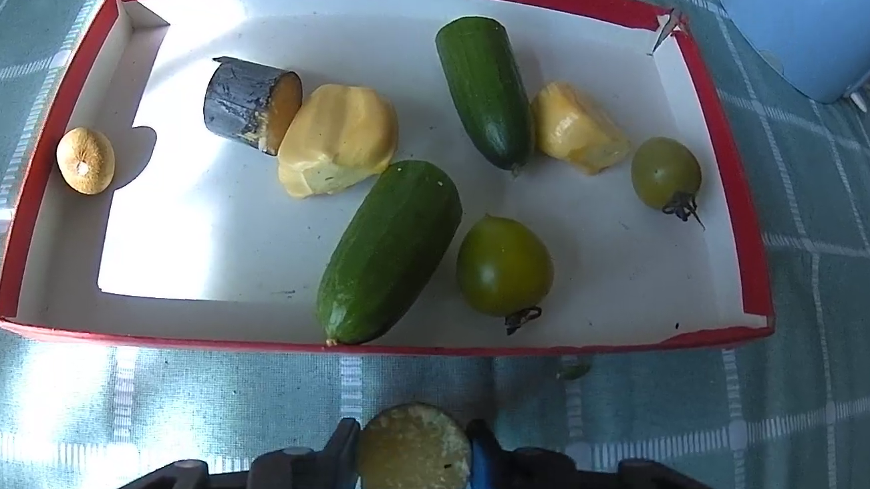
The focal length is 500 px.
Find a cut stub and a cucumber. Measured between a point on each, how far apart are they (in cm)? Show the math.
Cut stub: pixel (250, 99), depth ≈ 16.8 cm
Cucumber: pixel (403, 226), depth ≈ 15.9 cm
Offset in the image plane ≈ 7.7 cm
Depth offset = 16.8 - 15.9 = 0.9 cm
Straight-line distance = sqrt(offset in the image plane^2 + depth offset^2) = sqrt(7.7^2 + 0.9^2) = 7.8 cm
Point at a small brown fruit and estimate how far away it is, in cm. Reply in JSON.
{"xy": [83, 153], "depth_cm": 16.4}
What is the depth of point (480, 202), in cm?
20.5
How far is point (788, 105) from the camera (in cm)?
27.2
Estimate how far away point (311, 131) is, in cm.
17.3
